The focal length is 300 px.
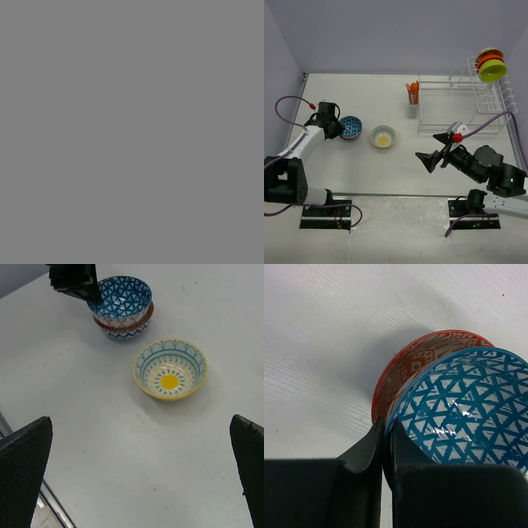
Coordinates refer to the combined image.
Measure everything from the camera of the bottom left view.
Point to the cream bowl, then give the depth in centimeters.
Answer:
(169, 369), 53.4 centimeters

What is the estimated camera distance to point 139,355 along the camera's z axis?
50.6 centimetres

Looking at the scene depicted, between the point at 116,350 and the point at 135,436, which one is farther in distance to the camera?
the point at 116,350

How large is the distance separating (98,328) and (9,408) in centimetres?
23.6

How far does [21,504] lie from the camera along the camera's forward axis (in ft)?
0.38

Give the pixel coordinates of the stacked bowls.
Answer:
(121, 308)

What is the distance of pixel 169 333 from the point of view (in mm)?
593

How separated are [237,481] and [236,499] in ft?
0.08

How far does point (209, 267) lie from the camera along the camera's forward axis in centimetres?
69.0

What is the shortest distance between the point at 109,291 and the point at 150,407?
0.791 ft

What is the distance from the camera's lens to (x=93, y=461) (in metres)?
0.47

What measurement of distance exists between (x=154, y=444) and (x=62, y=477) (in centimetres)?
14.8

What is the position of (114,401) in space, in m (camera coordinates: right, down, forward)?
(-0.030, 0.009, 0.525)

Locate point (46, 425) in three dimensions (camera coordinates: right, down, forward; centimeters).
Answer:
(-4.1, 1.4, 14.6)

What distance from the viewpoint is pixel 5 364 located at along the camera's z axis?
60.6 centimetres

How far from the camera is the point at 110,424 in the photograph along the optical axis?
502 mm

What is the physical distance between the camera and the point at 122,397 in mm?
528

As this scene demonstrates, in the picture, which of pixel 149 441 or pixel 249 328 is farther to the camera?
pixel 249 328

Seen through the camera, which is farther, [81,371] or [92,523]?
[81,371]
